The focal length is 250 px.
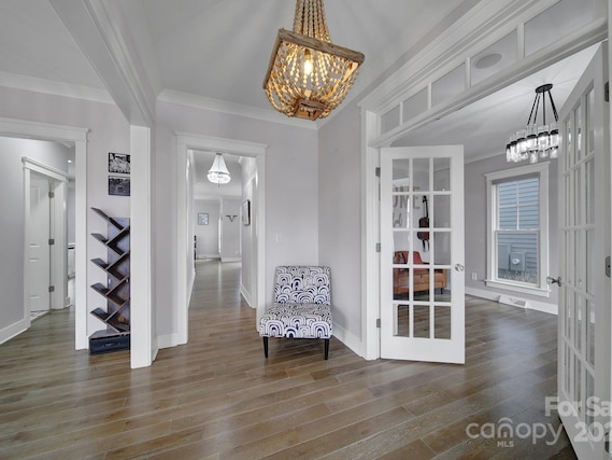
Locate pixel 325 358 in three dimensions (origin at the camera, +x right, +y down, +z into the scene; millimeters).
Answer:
(183, 1195, 2369)

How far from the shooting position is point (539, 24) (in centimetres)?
143

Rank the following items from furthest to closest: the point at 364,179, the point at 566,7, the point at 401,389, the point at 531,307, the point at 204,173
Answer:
the point at 204,173 → the point at 531,307 → the point at 364,179 → the point at 401,389 → the point at 566,7

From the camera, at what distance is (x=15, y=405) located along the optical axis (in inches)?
70.4

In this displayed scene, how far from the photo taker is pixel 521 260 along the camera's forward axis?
430 centimetres

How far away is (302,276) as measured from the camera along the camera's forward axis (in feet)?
9.58

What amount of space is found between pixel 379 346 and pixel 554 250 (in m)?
3.55

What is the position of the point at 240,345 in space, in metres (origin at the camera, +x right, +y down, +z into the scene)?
(-0.70, 1.23, 2.72)

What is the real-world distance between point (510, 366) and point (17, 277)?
5.27 meters

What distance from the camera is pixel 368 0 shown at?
1.63m

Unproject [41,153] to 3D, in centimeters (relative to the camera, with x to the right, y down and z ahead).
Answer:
(-357, -103, 353)

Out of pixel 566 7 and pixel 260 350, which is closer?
pixel 566 7

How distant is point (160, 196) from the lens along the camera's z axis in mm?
2650

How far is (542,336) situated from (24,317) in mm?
6092

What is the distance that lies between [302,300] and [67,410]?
6.45 ft

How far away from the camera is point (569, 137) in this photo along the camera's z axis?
1.49 m

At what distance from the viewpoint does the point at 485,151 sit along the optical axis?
4441 millimetres

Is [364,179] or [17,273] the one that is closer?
[364,179]

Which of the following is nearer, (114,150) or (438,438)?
(438,438)

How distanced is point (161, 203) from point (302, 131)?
184 cm

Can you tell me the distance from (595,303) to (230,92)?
3.15 meters

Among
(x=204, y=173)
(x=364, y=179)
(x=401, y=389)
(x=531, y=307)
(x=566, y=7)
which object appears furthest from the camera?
(x=204, y=173)

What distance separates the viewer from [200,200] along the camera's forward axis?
11.0 meters
